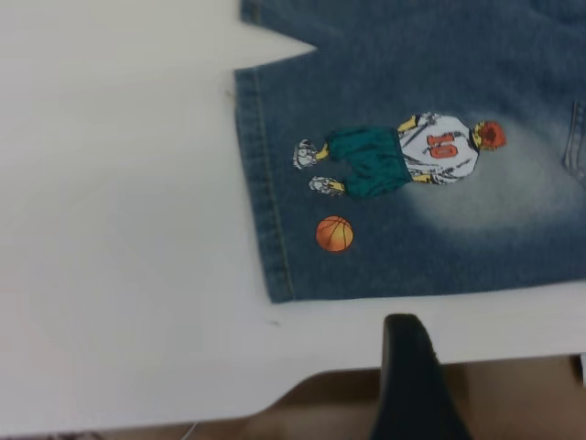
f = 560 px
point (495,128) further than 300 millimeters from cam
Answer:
yes
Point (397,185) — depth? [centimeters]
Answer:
44.6
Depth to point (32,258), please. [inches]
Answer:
18.1
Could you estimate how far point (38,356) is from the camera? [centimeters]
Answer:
42.7
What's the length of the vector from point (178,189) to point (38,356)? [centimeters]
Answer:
16.6
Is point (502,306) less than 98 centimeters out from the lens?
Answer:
yes
